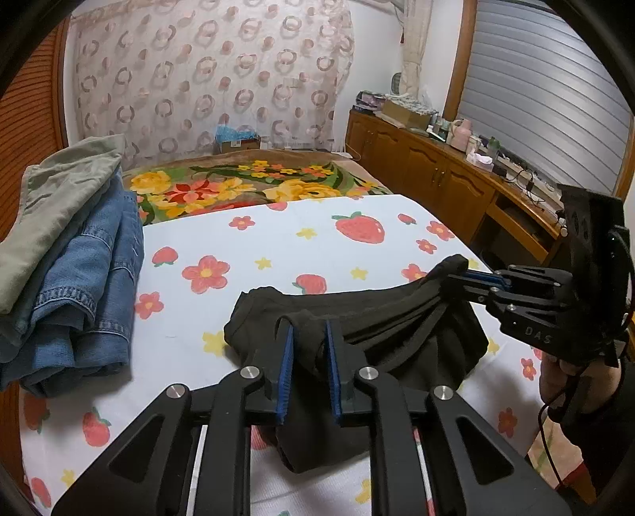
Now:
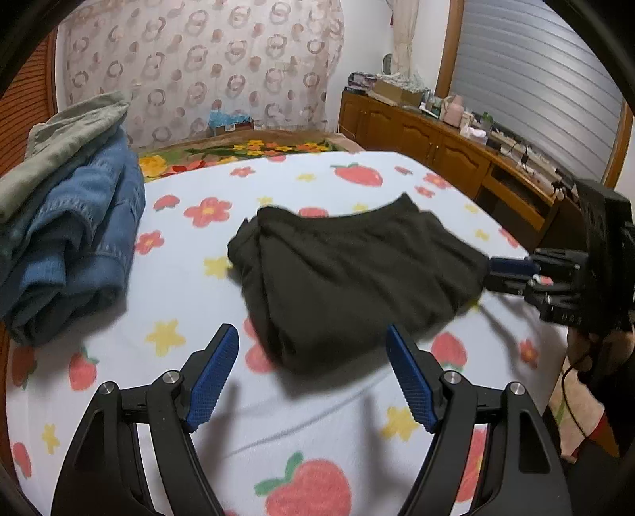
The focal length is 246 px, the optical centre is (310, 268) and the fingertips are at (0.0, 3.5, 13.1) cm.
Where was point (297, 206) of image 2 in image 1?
[295, 274]
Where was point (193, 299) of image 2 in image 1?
[194, 375]
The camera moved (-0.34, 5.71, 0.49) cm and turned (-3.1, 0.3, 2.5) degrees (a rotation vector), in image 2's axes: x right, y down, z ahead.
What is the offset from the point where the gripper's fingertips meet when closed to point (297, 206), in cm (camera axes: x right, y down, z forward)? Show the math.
Same point in image 1: (295, 274)
Lens distortion: small
Corrected for the turn = (295, 274) rotated by (3.1, -0.3, -2.5) degrees = (294, 261)
Shift in y = 261 − 206 = 55 px
Pixels from centre = 261 − 268 = -7 px
Depth = (focal length × move down − pixels from centre × move ahead) / shift = (246 × 5.71 − (-7) × 0.49) / 55 = (1404.66 − (-3.43)) / 55 = 1408.09 / 55 = 25.6 cm
Right of the camera ≈ -1.4 cm
Down from the camera ≈ -6.6 cm
From the fingertips = (right, down, depth) − fingertips = (-1.4, -6.6, 25.6) − (0.0, 3.5, 13.1) = (-1.4, -10.1, 12.5) cm
Would the fingertips close on that exact spot? no
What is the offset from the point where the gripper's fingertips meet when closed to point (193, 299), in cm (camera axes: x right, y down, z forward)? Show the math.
Same point in image 1: (194, 375)
Lens distortion: too large to triangulate
Depth by eye ≈ 16.4 cm
Right of the camera ≈ -8.5 cm
Down from the camera ≈ 2.3 cm
From the fingertips = (right, down, depth) − fingertips = (-8.5, 2.3, 16.4) − (0.0, 3.5, 13.1) = (-8.5, -1.2, 3.3) cm
Would the fingertips close on that exact spot? no
